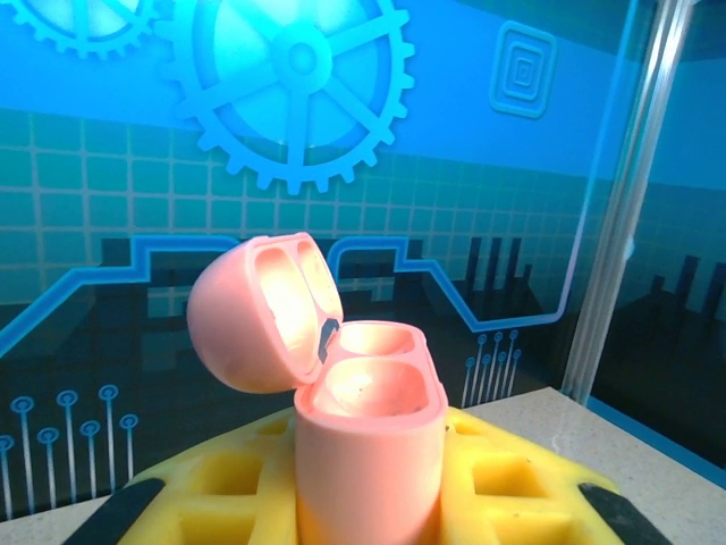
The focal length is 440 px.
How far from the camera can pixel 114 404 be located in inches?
18.64

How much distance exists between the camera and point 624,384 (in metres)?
0.806

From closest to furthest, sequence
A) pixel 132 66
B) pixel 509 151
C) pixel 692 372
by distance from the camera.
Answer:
pixel 132 66 → pixel 509 151 → pixel 692 372

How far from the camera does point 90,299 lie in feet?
1.433

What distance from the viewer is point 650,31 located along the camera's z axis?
710 millimetres

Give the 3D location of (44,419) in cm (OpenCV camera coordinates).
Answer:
(-32.3, 15.0, 44.4)

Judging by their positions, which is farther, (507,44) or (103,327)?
(507,44)

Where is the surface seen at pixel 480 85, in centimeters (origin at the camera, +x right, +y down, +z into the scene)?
(15.9, -25.2, 59.5)

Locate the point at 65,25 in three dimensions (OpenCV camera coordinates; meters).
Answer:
(-0.254, -0.210, 0.374)

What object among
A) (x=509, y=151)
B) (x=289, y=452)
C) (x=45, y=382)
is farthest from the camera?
(x=509, y=151)

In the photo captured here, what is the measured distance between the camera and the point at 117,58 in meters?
0.397

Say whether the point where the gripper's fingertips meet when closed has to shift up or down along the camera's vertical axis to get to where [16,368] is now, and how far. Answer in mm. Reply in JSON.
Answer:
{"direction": "down", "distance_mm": 59}

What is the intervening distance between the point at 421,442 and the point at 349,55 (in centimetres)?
52.0

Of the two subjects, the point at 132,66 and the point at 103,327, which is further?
the point at 103,327

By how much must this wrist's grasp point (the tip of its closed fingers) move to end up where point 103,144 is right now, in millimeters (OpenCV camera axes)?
(-244, -153, 316)

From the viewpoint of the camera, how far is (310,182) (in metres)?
0.517

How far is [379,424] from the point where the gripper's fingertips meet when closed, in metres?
0.043

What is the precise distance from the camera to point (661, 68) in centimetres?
71.0

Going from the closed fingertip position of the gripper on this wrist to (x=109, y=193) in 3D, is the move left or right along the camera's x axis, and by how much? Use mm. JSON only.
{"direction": "left", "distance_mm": 245}

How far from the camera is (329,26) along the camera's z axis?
0.480 meters

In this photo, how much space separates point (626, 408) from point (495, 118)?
22.97 inches

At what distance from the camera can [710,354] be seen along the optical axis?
2.245 feet

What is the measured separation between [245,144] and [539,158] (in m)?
0.453

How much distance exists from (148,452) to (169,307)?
17.6cm

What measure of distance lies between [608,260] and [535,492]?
0.853m

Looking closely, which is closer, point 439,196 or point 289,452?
point 289,452

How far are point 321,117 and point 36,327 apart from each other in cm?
36.2
